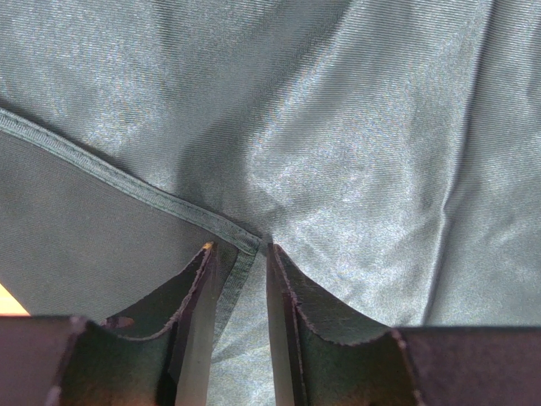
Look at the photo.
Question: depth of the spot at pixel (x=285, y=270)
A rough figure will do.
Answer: 4 inches

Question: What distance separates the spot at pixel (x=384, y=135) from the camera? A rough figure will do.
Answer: 6 inches

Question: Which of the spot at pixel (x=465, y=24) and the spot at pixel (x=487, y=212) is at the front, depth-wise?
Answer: the spot at pixel (x=465, y=24)

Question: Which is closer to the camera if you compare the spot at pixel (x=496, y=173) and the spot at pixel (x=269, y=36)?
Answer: the spot at pixel (x=269, y=36)

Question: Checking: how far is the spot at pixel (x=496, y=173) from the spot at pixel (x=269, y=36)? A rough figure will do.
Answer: 4 inches

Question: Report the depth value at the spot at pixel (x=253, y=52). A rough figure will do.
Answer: 5 inches

